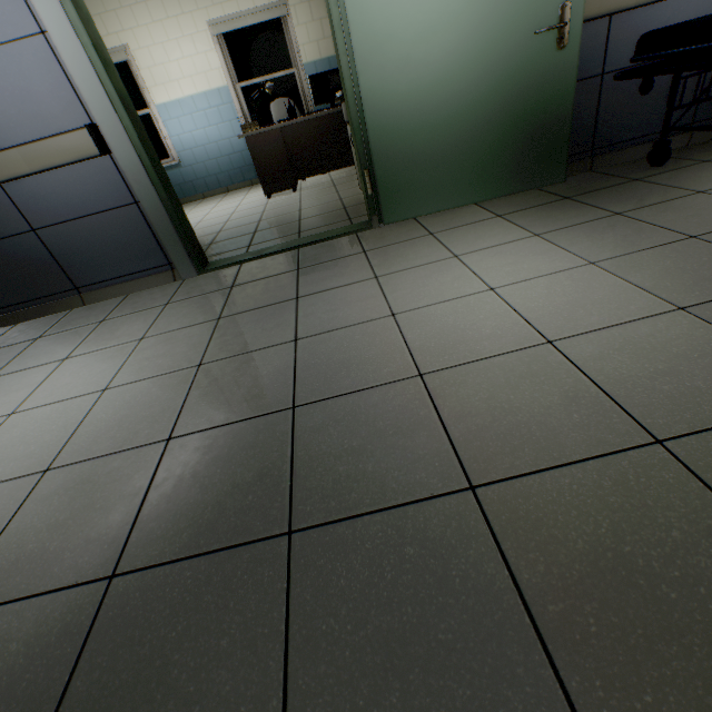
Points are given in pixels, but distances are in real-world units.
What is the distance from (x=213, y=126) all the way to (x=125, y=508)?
741 cm

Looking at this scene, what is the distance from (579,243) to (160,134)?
24.8 ft

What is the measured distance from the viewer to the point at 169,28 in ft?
18.9

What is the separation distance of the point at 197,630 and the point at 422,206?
9.34ft

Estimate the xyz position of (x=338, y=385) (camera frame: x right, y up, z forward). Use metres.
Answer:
(-0.07, -0.12, 1.42)

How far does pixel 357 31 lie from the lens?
7.27 ft

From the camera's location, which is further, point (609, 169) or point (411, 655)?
point (609, 169)

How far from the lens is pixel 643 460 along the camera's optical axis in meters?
0.90

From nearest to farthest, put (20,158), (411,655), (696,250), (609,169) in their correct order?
1. (411,655)
2. (696,250)
3. (20,158)
4. (609,169)

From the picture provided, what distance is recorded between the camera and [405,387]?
1.32m

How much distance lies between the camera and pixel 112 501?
3.89ft

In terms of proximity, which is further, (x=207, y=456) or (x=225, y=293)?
(x=225, y=293)

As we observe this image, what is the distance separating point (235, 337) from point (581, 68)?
3070mm

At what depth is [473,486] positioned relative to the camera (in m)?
0.95

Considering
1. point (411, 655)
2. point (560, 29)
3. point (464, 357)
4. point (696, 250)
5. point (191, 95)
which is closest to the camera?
point (411, 655)

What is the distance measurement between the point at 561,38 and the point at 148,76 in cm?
673

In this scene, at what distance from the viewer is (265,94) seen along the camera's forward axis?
255 inches

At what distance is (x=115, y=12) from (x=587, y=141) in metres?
7.27

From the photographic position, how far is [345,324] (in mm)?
1797

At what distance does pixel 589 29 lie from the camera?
8.00 feet

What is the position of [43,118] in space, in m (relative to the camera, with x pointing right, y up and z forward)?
(-2.06, 1.57, 2.35)

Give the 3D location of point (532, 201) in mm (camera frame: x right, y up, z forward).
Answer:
(1316, 1150, 2656)

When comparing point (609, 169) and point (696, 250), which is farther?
point (609, 169)
